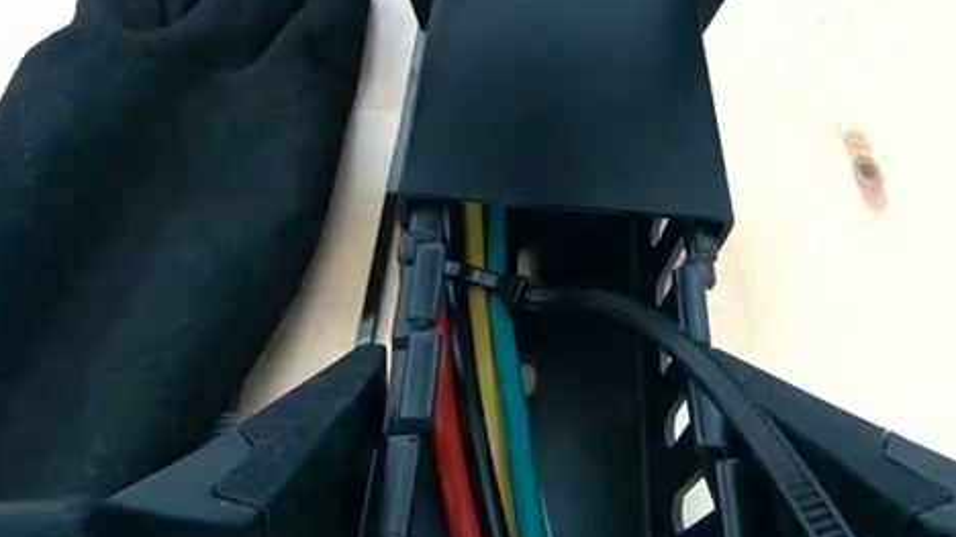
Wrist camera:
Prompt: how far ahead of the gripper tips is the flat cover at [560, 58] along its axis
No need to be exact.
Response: 1in.

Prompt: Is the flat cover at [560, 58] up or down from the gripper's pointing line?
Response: Up.

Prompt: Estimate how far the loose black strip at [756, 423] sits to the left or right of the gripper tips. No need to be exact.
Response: 1in to the right.

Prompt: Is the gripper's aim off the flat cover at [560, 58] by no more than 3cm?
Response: No.

